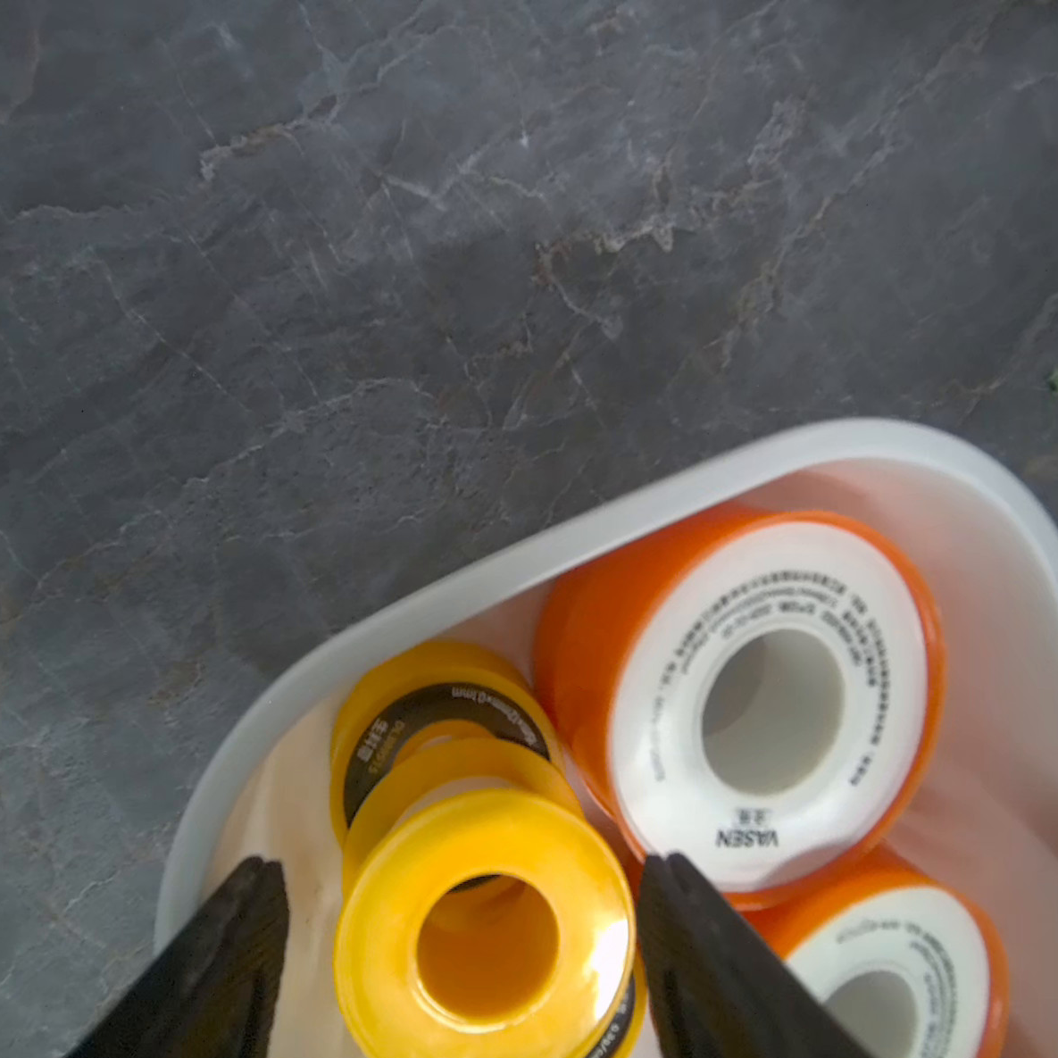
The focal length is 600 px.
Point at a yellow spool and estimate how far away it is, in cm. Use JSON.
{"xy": [504, 987], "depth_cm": 9.0}
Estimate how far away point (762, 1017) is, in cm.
6.1
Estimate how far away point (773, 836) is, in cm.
11.6
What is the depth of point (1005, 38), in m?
0.16
